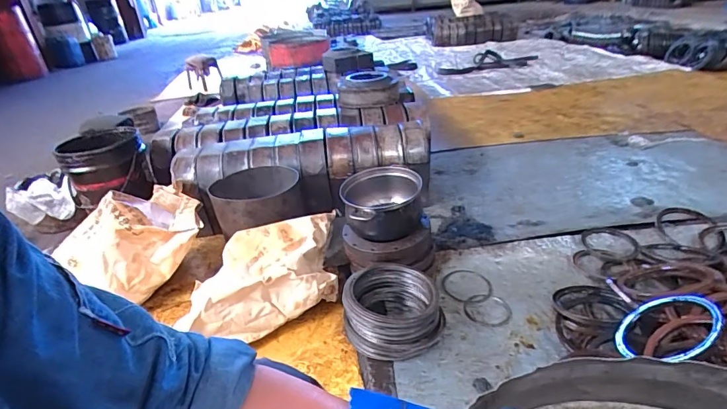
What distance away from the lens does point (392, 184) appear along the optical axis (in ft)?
4.116

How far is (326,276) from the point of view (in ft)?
3.673

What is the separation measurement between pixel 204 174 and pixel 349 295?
921 millimetres

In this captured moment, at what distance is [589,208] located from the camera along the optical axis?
155.0cm

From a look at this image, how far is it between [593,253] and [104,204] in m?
1.475

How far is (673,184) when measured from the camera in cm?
173.5

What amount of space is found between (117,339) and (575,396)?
51.8 centimetres

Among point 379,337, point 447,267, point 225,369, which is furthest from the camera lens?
point 447,267

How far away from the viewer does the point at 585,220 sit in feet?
4.917

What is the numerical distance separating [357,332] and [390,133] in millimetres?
922

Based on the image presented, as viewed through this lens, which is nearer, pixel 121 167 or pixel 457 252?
pixel 457 252

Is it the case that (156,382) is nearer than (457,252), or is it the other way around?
(156,382)

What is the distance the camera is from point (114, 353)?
263mm

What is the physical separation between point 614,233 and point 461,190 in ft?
1.992

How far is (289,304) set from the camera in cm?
105.3

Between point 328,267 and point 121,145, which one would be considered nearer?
point 328,267

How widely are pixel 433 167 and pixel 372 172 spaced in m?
0.839

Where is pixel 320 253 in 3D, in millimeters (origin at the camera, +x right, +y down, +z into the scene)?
(-133, 152, 1289)

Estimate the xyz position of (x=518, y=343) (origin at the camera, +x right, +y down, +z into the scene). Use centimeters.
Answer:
(36.6, 32.7, 97.5)

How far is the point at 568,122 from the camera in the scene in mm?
2627

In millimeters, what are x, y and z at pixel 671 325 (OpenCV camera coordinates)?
(616, 241, 825)

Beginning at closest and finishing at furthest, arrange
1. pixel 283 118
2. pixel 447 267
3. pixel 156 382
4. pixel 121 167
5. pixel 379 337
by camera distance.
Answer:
pixel 156 382 → pixel 379 337 → pixel 447 267 → pixel 121 167 → pixel 283 118

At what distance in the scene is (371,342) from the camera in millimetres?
915
